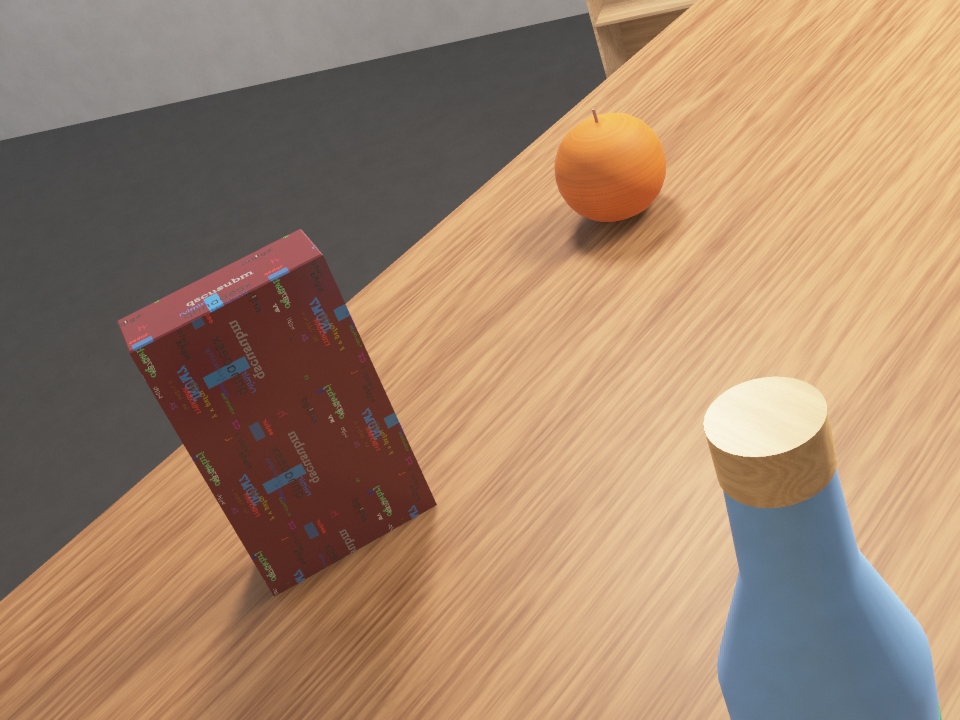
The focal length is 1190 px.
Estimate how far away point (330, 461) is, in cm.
63.0
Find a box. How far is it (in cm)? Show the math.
Position in the image: (280, 409)
Endpoints: (193, 460), (374, 368)
Size in pixels = sqrt((374 - 193)^2 + (460 - 368)^2) = 203 px
Actual size: about 10.2 cm
Distance = focal length * actual size / size in pixels = 1190 * 10.2 / 203 = 59.8 cm
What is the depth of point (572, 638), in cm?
56.3
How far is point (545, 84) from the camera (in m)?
3.192
